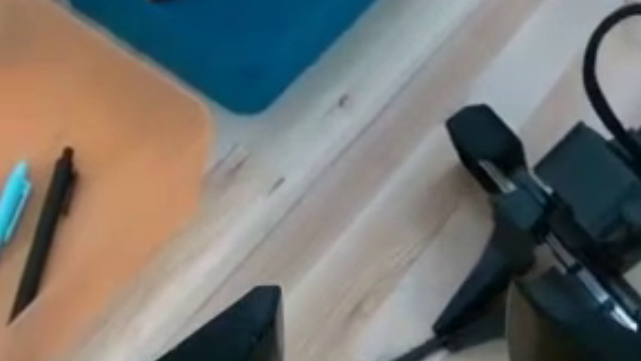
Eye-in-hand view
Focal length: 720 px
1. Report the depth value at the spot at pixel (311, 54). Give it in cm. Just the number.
47.4
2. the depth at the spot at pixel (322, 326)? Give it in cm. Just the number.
39.6
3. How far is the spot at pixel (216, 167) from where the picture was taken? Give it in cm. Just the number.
44.3
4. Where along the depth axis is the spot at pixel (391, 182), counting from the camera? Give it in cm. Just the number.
44.8
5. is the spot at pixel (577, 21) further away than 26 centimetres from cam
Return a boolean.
true
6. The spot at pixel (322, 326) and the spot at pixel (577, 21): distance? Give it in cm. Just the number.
31.0
